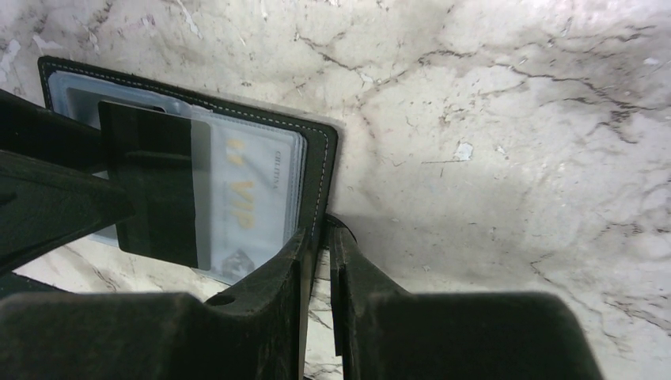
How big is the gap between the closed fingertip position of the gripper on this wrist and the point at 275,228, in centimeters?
2.9

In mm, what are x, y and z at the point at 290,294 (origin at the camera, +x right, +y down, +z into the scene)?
(-11, 24, 81)

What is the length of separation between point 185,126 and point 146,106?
0.022 metres

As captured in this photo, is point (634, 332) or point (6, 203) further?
point (634, 332)

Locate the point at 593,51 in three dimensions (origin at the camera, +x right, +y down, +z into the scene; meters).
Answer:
(0.085, -0.047, 0.113)

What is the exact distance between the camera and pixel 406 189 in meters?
0.150

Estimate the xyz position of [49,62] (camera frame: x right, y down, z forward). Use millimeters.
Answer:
(-142, -64, 166)

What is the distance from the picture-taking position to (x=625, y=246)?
135mm

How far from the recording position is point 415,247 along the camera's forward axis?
0.526 feet

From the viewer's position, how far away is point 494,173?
13.8 centimetres

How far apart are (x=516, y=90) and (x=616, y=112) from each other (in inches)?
1.34

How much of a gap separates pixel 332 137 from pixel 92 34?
128 mm

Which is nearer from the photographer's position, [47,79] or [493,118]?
[493,118]

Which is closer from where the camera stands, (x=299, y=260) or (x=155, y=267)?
(x=299, y=260)

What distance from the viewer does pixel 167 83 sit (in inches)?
6.36

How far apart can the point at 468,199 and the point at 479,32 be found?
64 millimetres

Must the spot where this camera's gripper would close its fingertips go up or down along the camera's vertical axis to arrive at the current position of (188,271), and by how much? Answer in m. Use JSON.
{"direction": "down", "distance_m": 0.030}

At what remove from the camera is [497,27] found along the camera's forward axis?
118mm

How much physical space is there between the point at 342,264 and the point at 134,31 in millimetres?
145

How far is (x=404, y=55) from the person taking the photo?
0.130 metres

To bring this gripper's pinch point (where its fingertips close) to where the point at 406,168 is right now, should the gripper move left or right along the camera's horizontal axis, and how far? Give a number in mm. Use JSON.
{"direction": "right", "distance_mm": 36}

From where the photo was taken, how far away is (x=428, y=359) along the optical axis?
3.0 centimetres

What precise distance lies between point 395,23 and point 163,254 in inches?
6.52

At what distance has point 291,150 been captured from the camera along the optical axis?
149mm

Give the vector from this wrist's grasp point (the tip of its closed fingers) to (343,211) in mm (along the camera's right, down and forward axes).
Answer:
(10, -9, 14)

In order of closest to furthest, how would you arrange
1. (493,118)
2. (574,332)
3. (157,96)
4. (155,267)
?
1. (574,332)
2. (493,118)
3. (157,96)
4. (155,267)

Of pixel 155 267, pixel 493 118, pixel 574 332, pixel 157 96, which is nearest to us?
pixel 574 332
